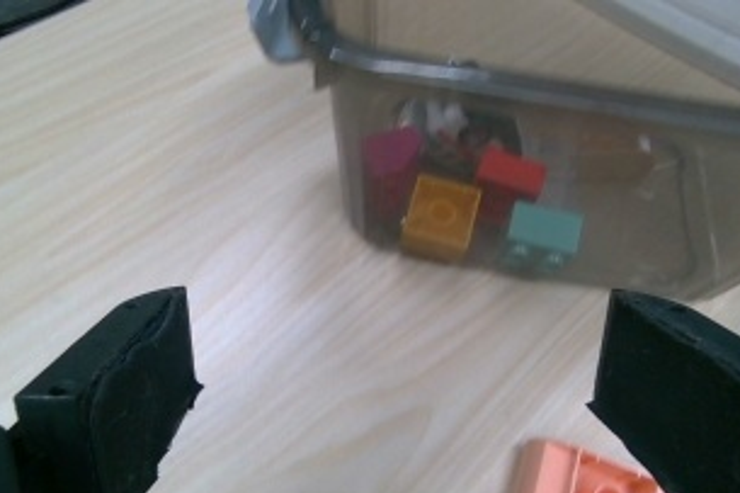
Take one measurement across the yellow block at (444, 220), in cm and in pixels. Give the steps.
Physical span ≈ 2.8 cm
Edges: (409, 211), (470, 227)
Apparent span = √((470 - 409)² + (227 - 211)²) = 63 px
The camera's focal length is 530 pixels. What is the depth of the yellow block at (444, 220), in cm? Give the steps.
Distance = focal length · physical span / apparent span = 530 · 2.8 / 63 = 23.6 cm
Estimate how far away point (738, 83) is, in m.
0.33
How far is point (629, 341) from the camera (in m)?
0.09
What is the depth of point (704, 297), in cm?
25.4
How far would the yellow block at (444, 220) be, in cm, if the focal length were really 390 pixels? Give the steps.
Distance = focal length · physical span / apparent span = 390 · 2.8 / 63 = 17.3 cm
